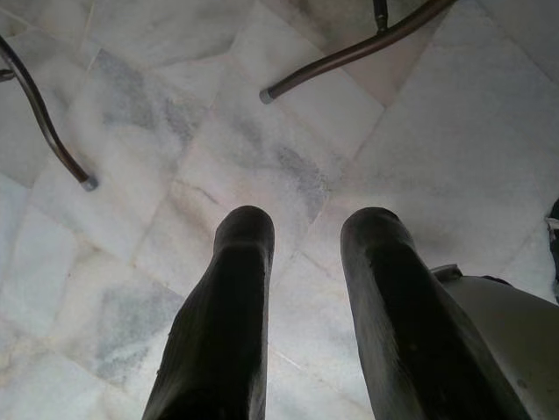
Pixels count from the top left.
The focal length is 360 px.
Question: So how far is pixel (111, 45) from pixel (132, 394) (cm)?
Answer: 70.8

Question: Guess how far pixel (132, 394) is from the lens. In cm, please.
Answer: 73.7

Question: Could you estimate how far pixel (536, 125) is from the camera (cm)?
Answer: 59.4

Question: How far back from the lens is pixel (320, 126) (cm)?
Answer: 64.6

Question: Work out whether pixel (111, 45) or pixel (505, 246) is the more distant one.
Answer: pixel (111, 45)

Question: What distance is pixel (146, 57) from the camera at (cm)?
Answer: 69.8

